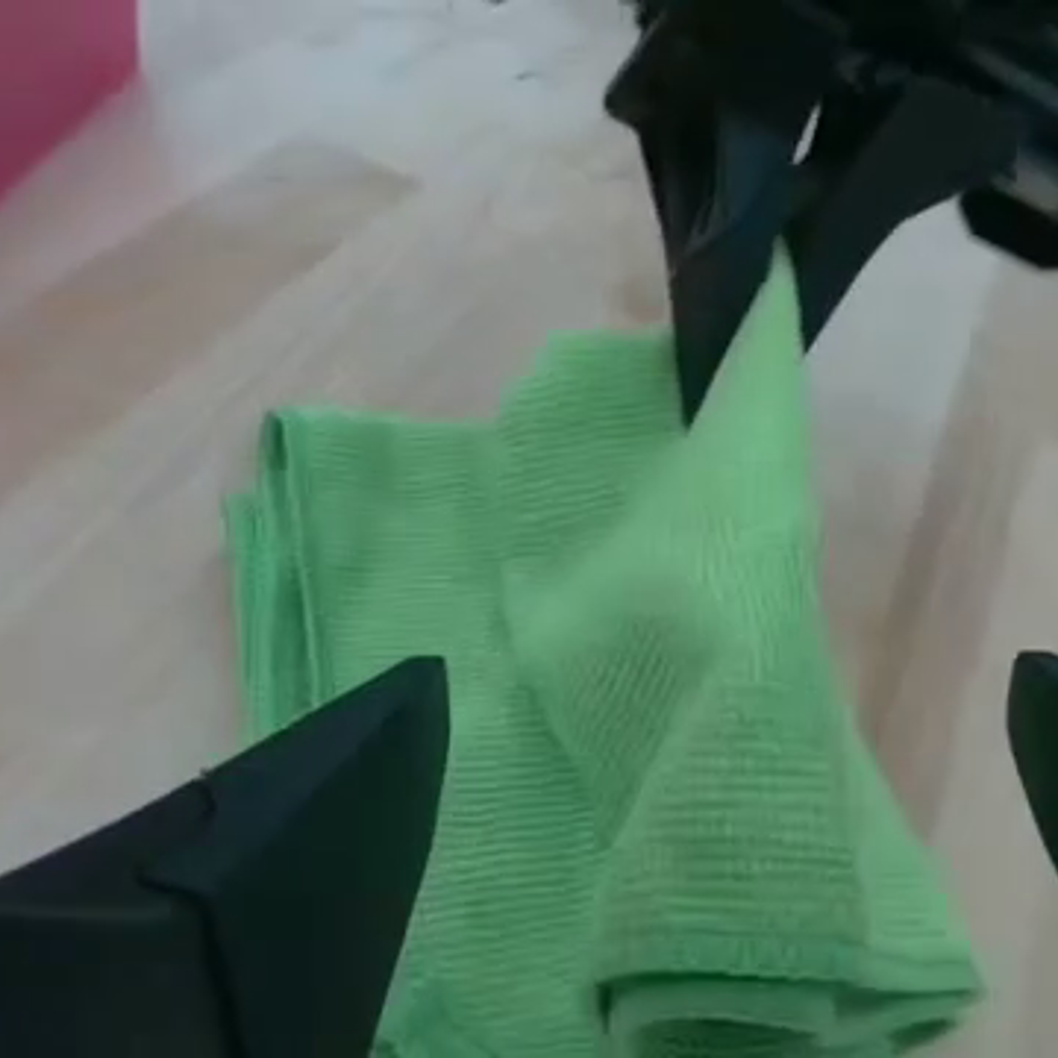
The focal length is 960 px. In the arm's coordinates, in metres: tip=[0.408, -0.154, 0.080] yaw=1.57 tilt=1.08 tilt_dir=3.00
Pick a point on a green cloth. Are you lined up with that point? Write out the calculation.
Green cloth: pixel (683, 897)
Going straight down, the gripper lands at: (651, 840)
Error right in the picture ≈ 0.005 m
Error up in the picture ≈ -0.008 m
Picture right, in the arm's axes = (cos(yaw), sin(yaw)) = (cos(1.57), sin(1.57)) = (0.001, 1.000)
Picture up, in the arm's axes = (-sin(yaw), cos(yaw)) = (-1.000, 0.001)
Move = error right · picture right + error up · picture up = 0.005 · (0.001, 1.000) + (-0.008) · (-1.000, 0.001) = (0.008, 0.005) m
Target = tip + move = (0.408, -0.154) + (0.008, 0.005) = (0.416, -0.149) m
Distance to move = √(0.008² + 0.005²) = 0.009 m
Lined up (within 0.02 m)? 0.009 < 0.02, so yes
